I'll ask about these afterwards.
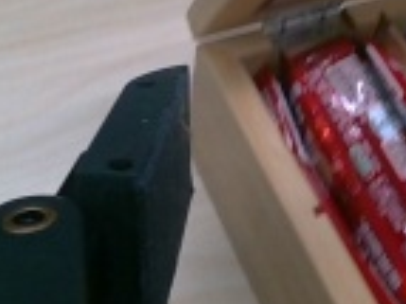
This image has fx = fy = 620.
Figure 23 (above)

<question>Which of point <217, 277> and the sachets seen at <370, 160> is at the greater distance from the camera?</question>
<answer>point <217, 277></answer>
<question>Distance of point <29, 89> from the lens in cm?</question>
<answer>31.0</answer>
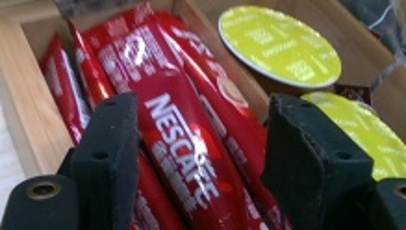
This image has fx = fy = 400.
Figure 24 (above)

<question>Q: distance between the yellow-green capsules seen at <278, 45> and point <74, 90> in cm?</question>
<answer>8.1</answer>
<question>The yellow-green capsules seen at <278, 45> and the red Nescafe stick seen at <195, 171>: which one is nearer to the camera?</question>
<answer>red Nescafe stick</answer>
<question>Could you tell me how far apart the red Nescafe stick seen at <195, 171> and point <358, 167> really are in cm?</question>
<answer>5.1</answer>
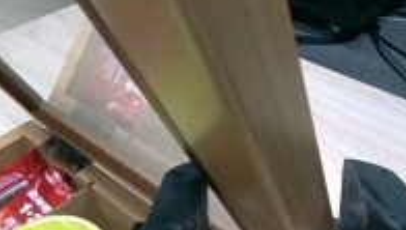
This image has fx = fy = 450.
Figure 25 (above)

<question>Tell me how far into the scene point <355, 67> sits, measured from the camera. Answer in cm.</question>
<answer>166.4</answer>
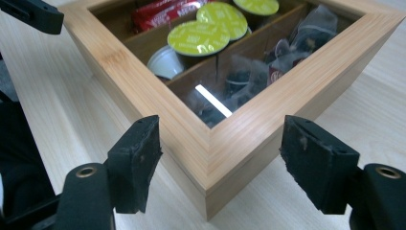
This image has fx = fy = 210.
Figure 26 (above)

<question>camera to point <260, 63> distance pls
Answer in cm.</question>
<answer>16.1</answer>
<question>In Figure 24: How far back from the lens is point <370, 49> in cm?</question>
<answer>18.5</answer>
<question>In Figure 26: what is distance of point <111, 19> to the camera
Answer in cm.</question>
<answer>22.7</answer>
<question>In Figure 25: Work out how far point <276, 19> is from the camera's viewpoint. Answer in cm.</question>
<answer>6.2</answer>
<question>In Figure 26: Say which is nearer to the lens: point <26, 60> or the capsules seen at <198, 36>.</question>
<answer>capsules seen at <198, 36></answer>
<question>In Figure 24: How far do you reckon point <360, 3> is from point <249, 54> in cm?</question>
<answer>8.2</answer>
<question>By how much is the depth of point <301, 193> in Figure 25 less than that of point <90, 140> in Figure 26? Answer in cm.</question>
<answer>12.8</answer>
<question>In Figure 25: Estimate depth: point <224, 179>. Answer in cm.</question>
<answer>8.8</answer>
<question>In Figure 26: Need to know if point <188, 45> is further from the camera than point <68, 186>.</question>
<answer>yep</answer>
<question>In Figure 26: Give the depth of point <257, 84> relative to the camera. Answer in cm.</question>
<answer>16.0</answer>
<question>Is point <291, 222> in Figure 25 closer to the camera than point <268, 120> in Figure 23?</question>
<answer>yep</answer>
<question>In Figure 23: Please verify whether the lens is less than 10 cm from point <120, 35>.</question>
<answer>nope</answer>
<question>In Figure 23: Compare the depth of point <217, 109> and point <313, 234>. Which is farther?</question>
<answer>point <217, 109></answer>
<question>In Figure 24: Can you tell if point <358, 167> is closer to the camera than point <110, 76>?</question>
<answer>yep</answer>
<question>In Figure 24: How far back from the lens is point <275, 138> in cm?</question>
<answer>9.5</answer>
